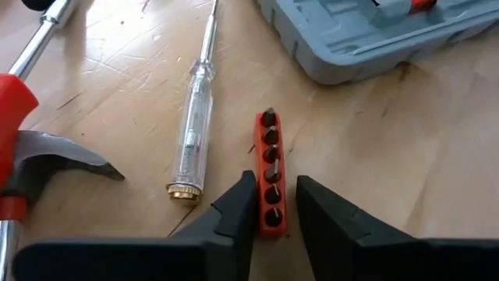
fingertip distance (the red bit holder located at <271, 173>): 1.3 cm
